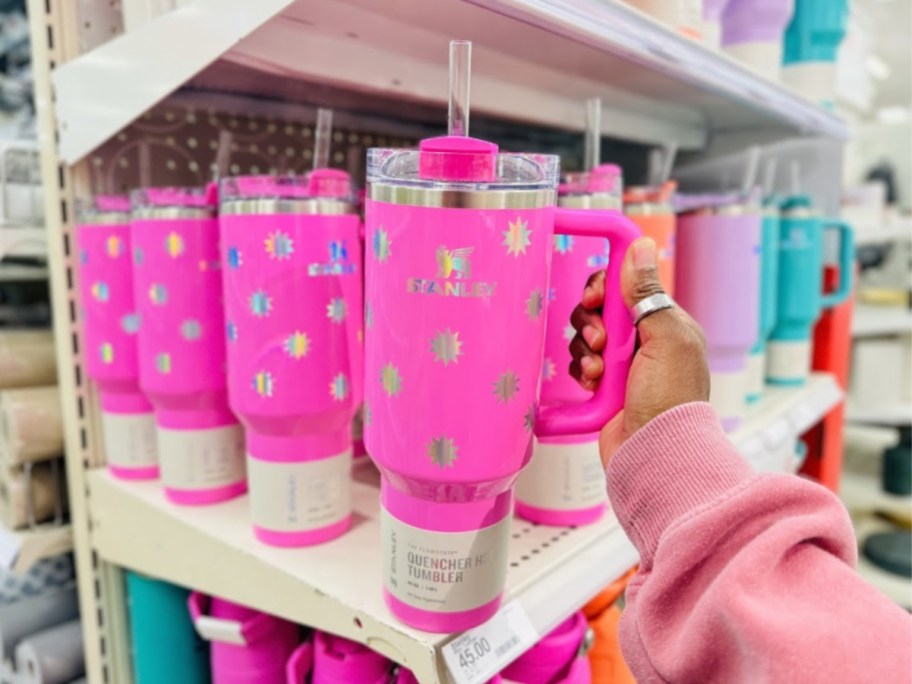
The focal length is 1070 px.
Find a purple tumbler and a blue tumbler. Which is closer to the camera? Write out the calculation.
Purple tumbler: pixel (721, 291), depth ≈ 117.5 cm
Blue tumbler: pixel (765, 300), depth ≈ 130.2 cm
Comparison: 117.5 < 130.2
Answer: purple tumbler
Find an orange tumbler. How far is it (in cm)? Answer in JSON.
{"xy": [656, 223], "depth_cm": 102.8}
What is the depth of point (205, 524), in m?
0.940
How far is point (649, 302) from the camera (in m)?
0.735
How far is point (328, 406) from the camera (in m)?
0.859
